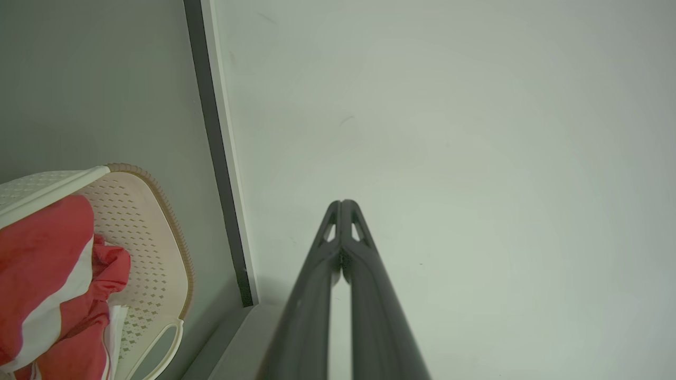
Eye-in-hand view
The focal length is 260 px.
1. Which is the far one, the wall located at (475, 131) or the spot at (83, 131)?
The wall located at (475, 131).
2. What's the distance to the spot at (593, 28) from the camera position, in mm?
374 millimeters.
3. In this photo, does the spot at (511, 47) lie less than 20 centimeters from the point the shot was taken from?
No.
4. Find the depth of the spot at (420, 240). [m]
0.618 meters.
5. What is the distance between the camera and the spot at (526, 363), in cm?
62.0 centimeters.
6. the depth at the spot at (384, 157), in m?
0.569 meters.
